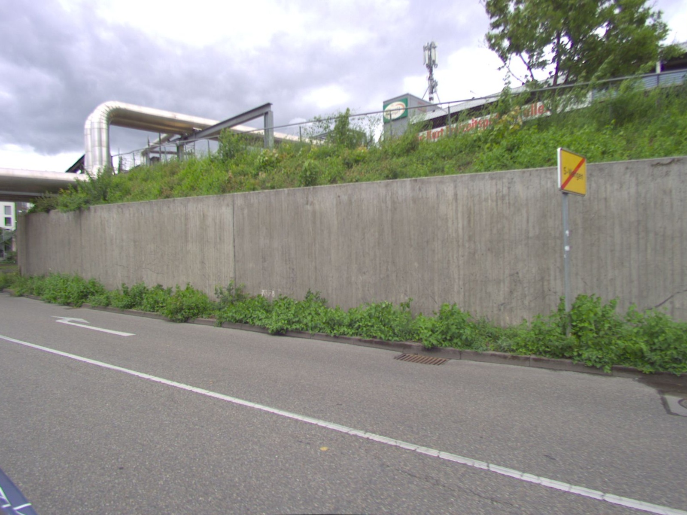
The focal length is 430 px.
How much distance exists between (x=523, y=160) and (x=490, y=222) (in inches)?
60.2

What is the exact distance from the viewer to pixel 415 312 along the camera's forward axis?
29.1 ft

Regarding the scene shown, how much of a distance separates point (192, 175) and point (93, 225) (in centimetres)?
441

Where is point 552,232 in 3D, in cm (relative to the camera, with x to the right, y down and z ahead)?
(356, -42, 745)

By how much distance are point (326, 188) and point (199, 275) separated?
5.14 metres

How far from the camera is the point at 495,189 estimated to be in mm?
7955

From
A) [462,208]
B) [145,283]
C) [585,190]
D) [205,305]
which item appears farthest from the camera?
[145,283]

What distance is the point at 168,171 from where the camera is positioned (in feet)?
60.3

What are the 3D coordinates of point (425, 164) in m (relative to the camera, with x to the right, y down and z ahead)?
(2.01, -2.22, 10.56)

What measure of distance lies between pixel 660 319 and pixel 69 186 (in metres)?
20.3

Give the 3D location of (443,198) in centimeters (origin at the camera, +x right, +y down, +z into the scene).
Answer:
(195, -112, 851)

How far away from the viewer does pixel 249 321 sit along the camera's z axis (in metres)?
9.53

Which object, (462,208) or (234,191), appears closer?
(462,208)

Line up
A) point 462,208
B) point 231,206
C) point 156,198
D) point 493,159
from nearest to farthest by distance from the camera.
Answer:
point 462,208 < point 493,159 < point 231,206 < point 156,198

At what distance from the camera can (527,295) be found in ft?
25.3

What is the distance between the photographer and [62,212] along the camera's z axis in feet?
62.9

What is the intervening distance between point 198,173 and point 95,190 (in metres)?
5.94

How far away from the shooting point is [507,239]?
7.84 metres

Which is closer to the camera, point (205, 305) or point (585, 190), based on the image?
point (585, 190)

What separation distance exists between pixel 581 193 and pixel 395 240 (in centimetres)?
356

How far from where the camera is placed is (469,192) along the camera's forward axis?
817 centimetres

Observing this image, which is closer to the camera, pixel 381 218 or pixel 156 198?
pixel 381 218

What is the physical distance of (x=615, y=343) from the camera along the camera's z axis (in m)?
6.11
